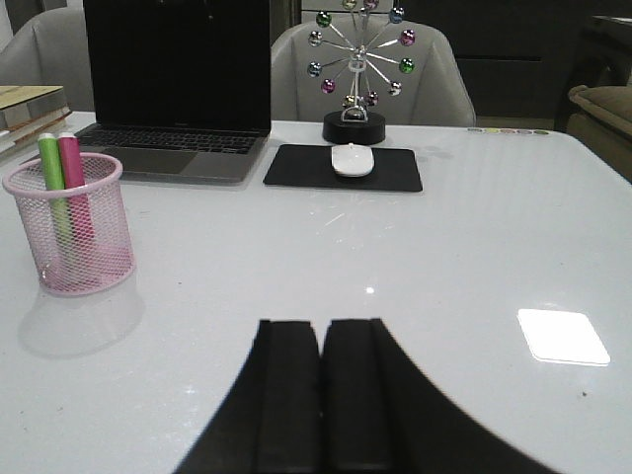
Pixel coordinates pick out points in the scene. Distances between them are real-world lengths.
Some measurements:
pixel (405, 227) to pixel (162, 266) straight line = 259 mm
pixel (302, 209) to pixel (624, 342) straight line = 337 mm
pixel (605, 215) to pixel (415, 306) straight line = 307 mm
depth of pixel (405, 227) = 538 mm
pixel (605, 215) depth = 569 mm
